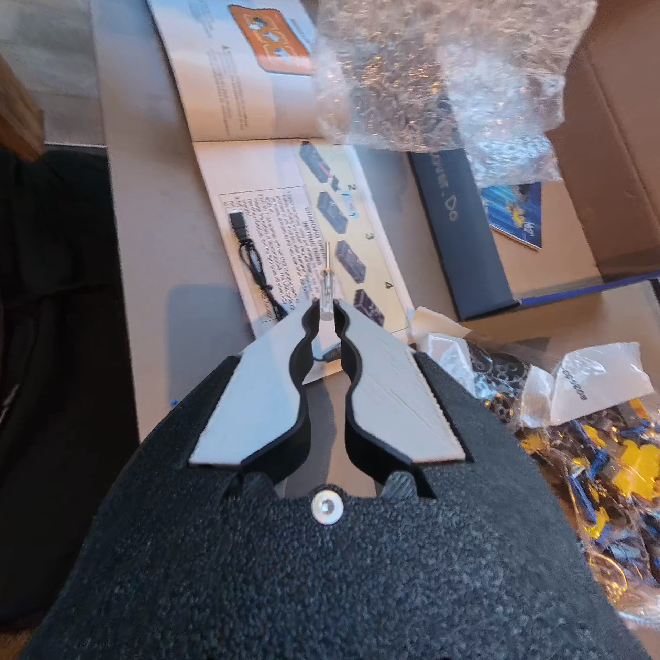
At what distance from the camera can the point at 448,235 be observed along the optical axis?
0.804 ft

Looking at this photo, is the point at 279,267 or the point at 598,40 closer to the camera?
the point at 279,267

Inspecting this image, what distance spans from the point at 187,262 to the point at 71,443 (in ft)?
0.550

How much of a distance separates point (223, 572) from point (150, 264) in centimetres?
19.2

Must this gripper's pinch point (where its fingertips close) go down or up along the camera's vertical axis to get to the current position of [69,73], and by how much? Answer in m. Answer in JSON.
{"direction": "up", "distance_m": 0.780}

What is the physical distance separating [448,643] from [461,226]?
0.250 m

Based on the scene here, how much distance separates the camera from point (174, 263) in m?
0.189

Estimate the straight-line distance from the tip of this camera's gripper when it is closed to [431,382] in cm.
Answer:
8.0

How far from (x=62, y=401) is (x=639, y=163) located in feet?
1.931

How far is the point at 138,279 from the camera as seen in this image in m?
0.180

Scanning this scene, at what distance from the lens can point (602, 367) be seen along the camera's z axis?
0.205 m

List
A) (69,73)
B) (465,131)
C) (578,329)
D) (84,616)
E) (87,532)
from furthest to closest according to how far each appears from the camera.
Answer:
1. (69,73)
2. (578,329)
3. (87,532)
4. (465,131)
5. (84,616)

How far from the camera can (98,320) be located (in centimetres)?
24.0

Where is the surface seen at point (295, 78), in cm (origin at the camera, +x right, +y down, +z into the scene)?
(-2.6, -19.1, 21.0)

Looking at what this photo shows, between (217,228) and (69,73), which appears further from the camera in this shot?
(69,73)

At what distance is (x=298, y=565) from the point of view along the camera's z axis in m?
0.044

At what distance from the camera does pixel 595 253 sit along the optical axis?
0.326 meters

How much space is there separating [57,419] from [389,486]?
0.896 ft

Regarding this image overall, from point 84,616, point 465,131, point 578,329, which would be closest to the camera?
point 84,616

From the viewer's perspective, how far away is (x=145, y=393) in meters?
0.169

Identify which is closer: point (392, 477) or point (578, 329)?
point (392, 477)

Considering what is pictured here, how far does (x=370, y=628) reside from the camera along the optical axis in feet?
0.126

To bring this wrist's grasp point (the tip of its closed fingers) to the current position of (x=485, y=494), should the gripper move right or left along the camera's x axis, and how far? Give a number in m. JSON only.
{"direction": "right", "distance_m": 0.033}

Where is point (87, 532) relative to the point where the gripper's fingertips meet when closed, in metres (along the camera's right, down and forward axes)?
(-0.179, 0.164, 0.052)

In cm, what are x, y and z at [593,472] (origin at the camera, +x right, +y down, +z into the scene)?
(17.2, 9.3, 18.1)

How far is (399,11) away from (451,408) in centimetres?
16.1

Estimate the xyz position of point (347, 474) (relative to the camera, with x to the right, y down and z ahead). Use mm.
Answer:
(12, 102, 196)
